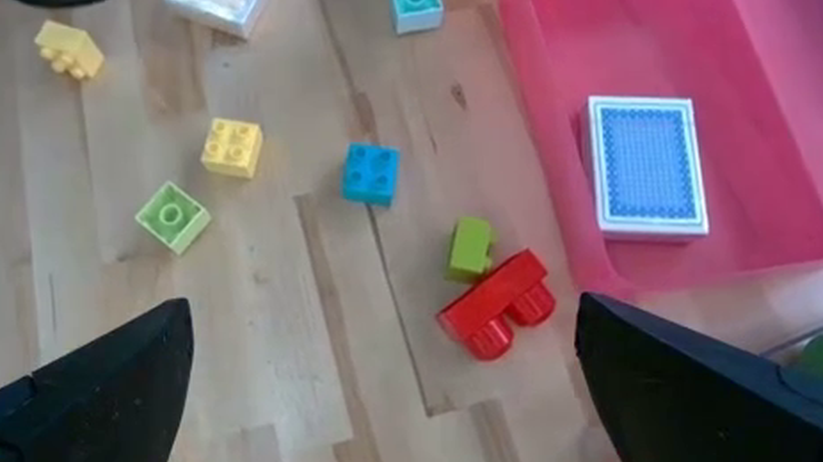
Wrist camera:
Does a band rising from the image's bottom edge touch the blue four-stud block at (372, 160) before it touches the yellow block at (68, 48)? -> yes
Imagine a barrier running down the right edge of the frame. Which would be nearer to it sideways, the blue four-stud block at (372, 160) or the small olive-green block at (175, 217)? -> the blue four-stud block
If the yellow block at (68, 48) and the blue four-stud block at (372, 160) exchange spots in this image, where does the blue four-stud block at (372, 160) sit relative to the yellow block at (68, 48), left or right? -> left
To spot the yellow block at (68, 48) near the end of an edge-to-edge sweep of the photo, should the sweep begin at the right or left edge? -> right
